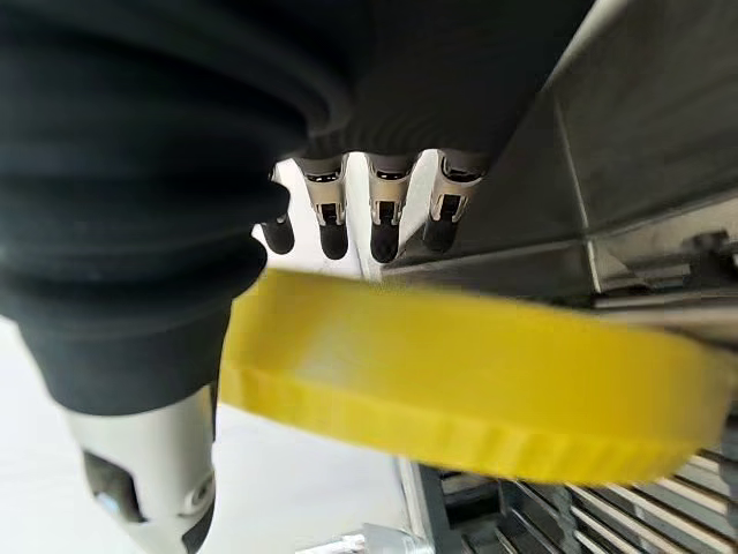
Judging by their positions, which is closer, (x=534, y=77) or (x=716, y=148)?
(x=534, y=77)

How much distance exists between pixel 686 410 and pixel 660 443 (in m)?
0.013

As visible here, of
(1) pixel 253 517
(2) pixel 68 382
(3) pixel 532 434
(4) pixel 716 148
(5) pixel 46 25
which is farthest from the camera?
(1) pixel 253 517

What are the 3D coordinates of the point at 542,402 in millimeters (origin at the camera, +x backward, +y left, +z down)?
(-88, -46, 26)

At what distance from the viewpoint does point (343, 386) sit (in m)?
0.097

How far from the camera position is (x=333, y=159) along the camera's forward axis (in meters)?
0.111

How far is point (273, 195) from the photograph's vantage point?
0.219 ft

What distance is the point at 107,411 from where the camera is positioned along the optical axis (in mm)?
60

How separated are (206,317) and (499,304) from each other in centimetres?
7.3

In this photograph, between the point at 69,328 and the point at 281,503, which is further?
the point at 281,503

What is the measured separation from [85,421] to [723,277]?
0.657 ft

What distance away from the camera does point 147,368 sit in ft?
0.196

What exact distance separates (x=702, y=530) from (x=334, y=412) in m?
0.189

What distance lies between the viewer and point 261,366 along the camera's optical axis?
10.5cm

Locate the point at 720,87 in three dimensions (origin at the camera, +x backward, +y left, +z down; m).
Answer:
(-0.115, -0.120, -0.068)

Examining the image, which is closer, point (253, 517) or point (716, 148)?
point (716, 148)

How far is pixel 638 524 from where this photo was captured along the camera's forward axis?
20.2 centimetres

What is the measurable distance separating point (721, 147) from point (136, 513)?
0.651ft

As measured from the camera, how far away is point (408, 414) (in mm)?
93

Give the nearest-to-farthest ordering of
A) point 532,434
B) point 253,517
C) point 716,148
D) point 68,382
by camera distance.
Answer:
point 68,382
point 532,434
point 716,148
point 253,517

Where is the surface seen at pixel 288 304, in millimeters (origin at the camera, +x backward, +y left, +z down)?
(-110, 19, 3)

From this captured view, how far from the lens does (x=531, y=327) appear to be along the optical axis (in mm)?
93
